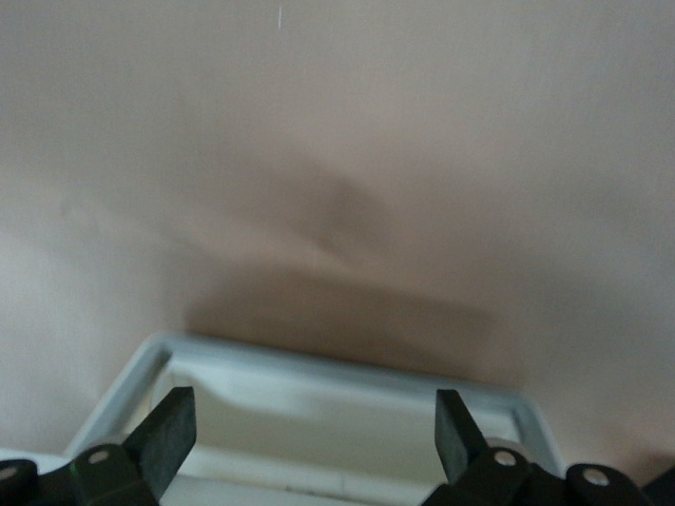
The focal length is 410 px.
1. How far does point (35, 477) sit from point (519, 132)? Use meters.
0.231m
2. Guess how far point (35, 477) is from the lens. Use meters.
0.100m
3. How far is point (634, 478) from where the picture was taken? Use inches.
12.7in
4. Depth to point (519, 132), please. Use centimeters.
20.8cm
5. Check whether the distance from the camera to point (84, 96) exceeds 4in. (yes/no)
yes
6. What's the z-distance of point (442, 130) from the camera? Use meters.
0.212m
